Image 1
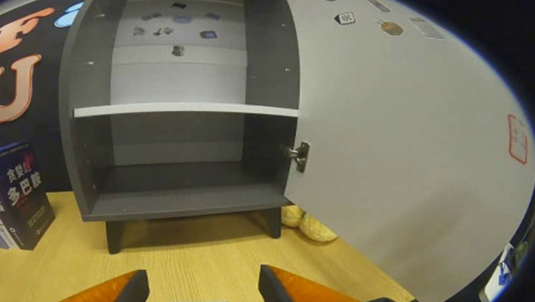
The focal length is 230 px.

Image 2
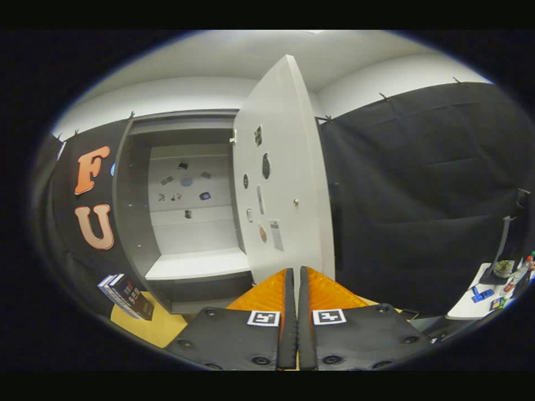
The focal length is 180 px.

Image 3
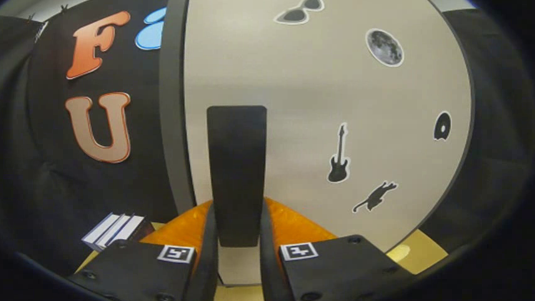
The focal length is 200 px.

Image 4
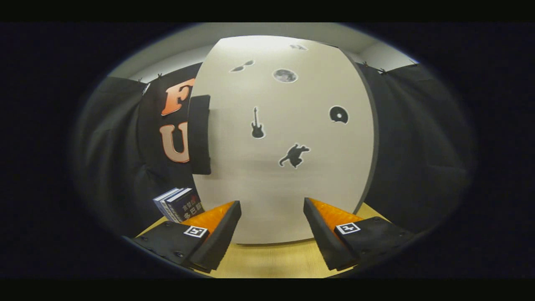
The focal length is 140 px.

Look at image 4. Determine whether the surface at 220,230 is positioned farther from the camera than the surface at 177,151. No.
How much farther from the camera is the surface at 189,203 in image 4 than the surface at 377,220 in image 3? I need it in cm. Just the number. 22.0
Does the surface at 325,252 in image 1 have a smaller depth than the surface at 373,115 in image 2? Yes.
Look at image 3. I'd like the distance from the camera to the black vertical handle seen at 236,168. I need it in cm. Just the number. 11.5
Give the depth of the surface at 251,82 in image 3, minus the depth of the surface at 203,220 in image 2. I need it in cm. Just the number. -57.3
